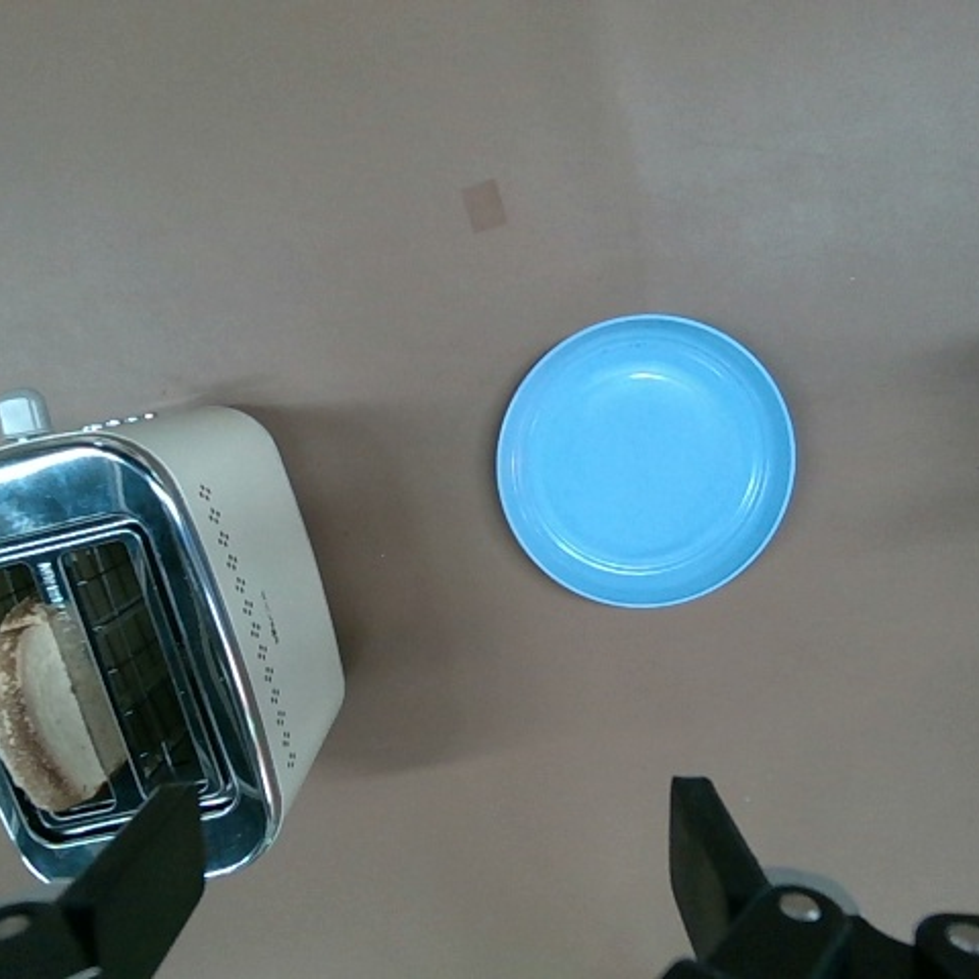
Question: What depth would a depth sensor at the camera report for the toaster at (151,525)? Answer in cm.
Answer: About 38.4 cm

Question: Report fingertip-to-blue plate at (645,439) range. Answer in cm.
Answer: About 40.9 cm

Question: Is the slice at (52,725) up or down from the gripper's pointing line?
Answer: Down

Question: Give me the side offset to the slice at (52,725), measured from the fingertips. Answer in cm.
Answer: Left by 20.0 cm

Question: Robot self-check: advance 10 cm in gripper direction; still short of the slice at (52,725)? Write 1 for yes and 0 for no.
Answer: 1

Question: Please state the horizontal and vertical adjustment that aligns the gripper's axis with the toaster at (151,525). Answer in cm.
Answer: Left by 15.6 cm and up by 3.0 cm

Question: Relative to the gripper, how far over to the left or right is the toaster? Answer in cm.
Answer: Left by 15.6 cm

